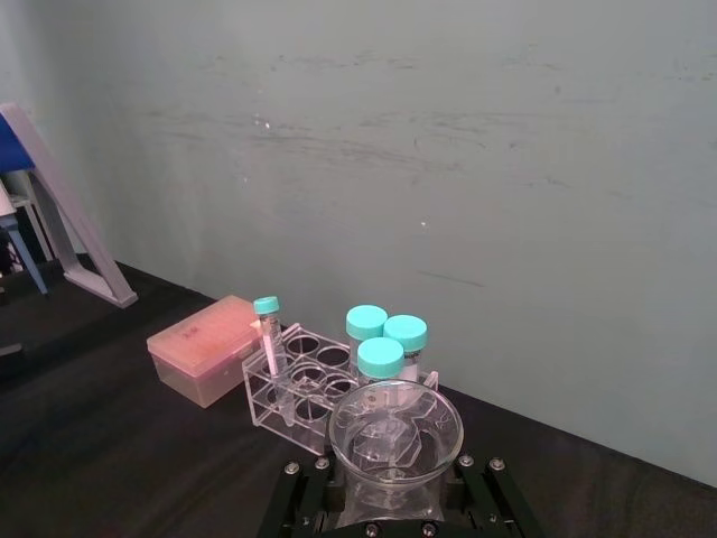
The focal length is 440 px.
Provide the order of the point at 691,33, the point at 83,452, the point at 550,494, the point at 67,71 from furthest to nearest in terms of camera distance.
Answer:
1. the point at 67,71
2. the point at 691,33
3. the point at 83,452
4. the point at 550,494

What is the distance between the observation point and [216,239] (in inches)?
42.03

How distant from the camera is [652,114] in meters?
0.503

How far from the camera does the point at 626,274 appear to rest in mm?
587

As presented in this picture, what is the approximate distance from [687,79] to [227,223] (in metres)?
0.857

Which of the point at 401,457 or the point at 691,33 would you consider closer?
the point at 401,457

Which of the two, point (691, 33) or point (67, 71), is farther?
point (67, 71)

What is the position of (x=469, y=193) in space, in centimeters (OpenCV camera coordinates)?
(16.9, -11.5, 66.3)

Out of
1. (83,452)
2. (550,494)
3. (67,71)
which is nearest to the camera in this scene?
(550,494)

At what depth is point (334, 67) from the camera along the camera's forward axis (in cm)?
70.1

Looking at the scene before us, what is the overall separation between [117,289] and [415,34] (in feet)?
1.811

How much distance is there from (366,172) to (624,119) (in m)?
0.378

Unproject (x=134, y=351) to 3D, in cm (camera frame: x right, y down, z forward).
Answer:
(-27.2, 10.0, 53.6)

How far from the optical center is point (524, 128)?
583mm

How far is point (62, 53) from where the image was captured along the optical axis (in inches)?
43.63

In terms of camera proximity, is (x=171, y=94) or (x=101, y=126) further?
(x=101, y=126)

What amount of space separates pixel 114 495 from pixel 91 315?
0.326 meters

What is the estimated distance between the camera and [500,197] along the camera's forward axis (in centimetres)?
64.0

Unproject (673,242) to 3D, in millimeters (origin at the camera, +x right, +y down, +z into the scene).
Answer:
(392, -34, 543)

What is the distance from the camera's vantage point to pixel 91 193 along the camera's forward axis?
1.329 metres

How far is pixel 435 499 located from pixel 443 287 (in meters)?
0.640

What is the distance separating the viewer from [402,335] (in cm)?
33.5

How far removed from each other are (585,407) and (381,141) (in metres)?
0.537
